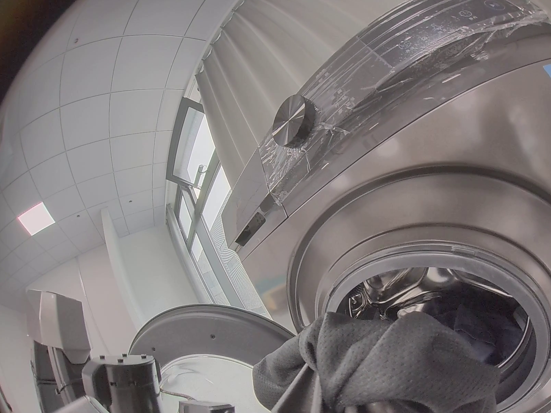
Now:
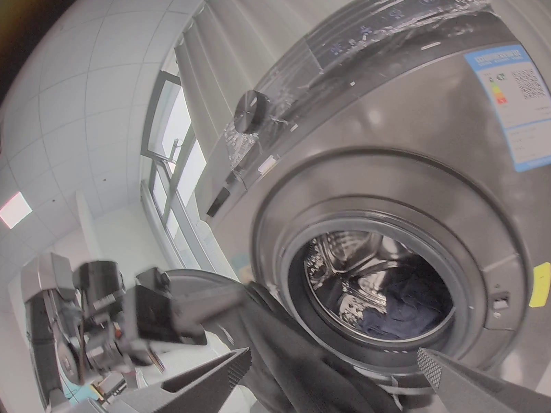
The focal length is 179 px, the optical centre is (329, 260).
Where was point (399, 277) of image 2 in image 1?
[441, 308]
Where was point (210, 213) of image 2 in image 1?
[239, 242]
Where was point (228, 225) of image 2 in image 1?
[260, 255]
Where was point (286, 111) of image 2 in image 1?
[346, 117]
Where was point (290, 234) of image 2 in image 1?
[342, 270]
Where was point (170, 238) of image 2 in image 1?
[194, 261]
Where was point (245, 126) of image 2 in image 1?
[287, 138]
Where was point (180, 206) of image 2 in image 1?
[204, 230]
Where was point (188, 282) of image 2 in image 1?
[214, 320]
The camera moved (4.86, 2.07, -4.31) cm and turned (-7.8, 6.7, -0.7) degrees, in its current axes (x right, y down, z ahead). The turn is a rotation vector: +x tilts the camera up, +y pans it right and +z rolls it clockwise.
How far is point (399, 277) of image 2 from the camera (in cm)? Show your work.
In image 1: (441, 308)
Lens distortion: too large to triangulate
Estimated depth ~ 54.0 cm
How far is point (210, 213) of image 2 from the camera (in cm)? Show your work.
In image 1: (239, 242)
Lens distortion: too large to triangulate
Estimated depth ~ 34.4 cm
